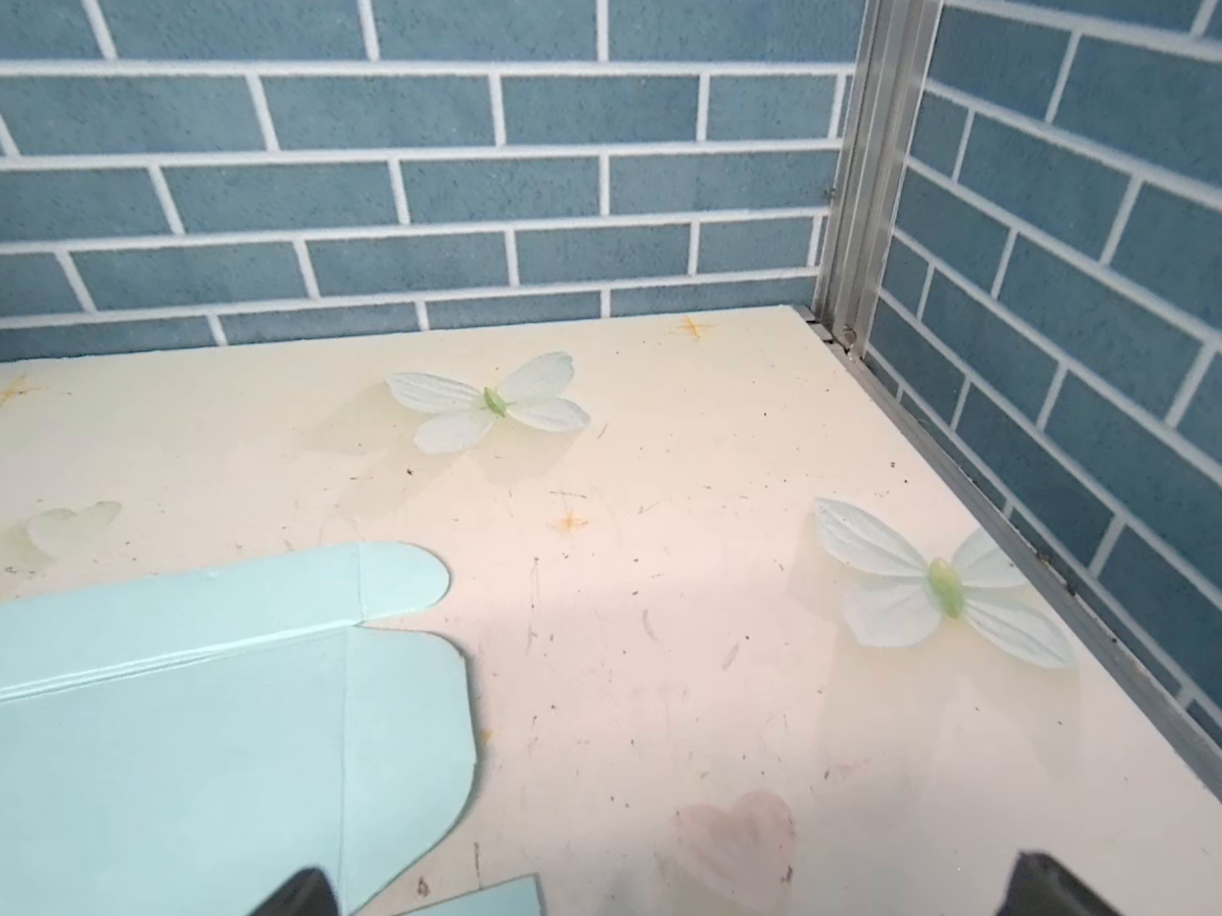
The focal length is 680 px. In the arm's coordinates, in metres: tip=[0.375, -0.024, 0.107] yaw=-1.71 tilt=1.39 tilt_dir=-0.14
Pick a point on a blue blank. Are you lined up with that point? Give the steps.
Blue blank: pixel (98, 763)
Going straight down, the gripper lands: below the image
Error right in the image ~ -0.172 m
Error up in the image ~ 0.081 m
Image right, in the arm's axes = (cos(yaw), sin(yaw)) = (cos(-1.71), sin(-1.71)) = (-0.139, -0.990)
Image up, in the arm's axes = (-sin(yaw), cos(yaw)) = (0.990, -0.139)
Move = error right * image right + error up * image up = -0.172 * (-0.139, -0.990) + 0.081 * (0.990, -0.139) = (0.104, 0.159) m
Target = tip + move = (0.375, -0.024) + (0.104, 0.159) = (0.479, 0.135) m
Distance to move = sqrt(0.104**2 + 0.159**2) = 0.190 m
Lined up (within 0.02 m)? 0.190 >= 0.02, so no
